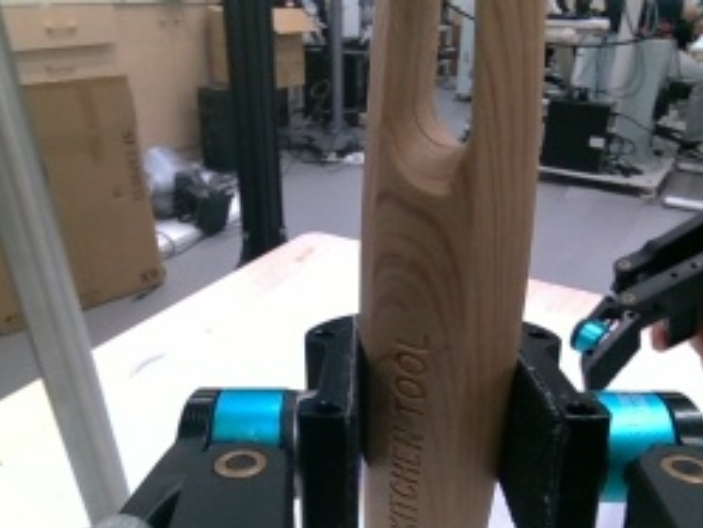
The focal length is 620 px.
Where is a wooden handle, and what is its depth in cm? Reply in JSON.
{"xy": [447, 190], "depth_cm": 7.7}
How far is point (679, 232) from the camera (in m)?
0.287
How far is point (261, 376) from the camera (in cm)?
49.3
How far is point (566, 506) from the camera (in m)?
0.079
